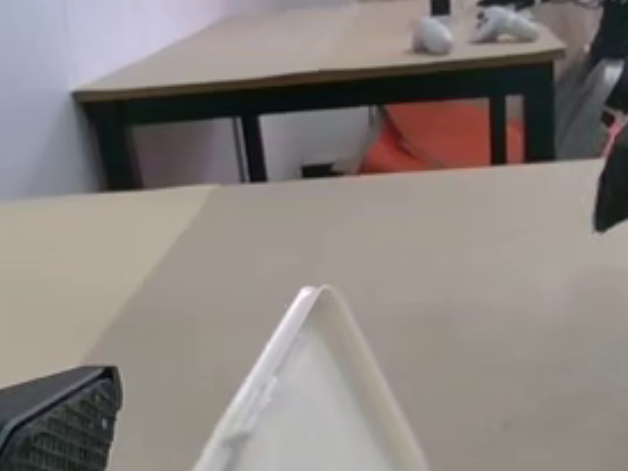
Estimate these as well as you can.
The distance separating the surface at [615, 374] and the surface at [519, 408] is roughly 5.5 cm.
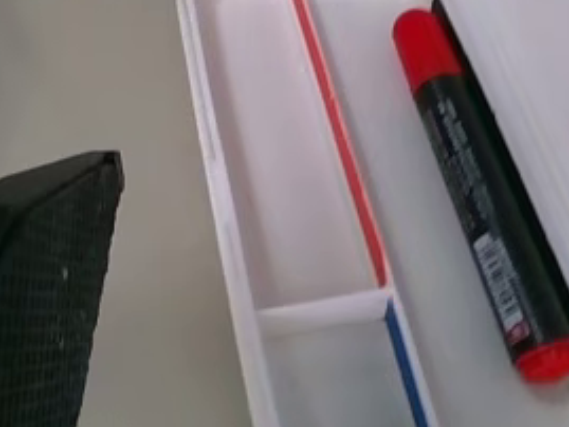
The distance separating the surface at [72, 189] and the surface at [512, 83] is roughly 19.2 cm.
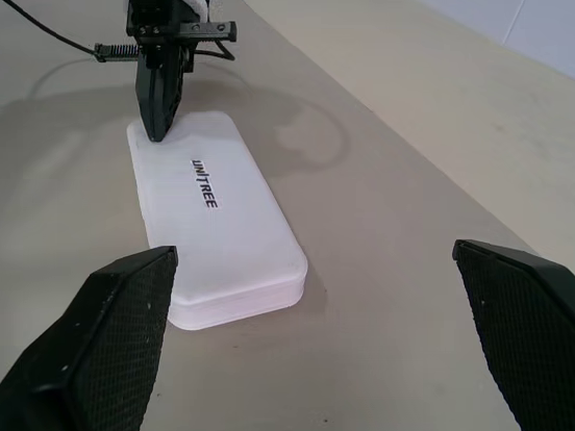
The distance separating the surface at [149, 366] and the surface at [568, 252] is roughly 35.3 cm.
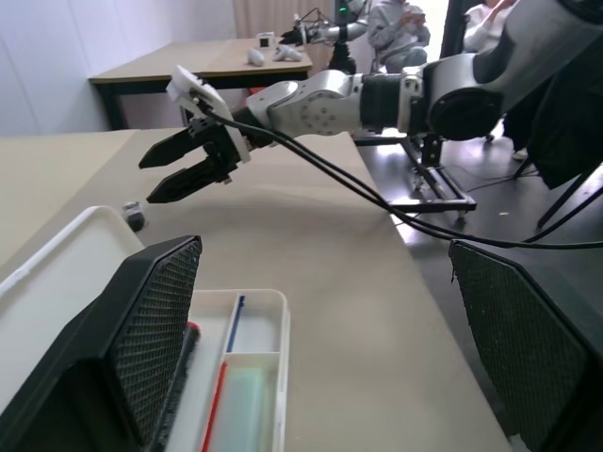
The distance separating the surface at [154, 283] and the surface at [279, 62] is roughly 127.0 cm.
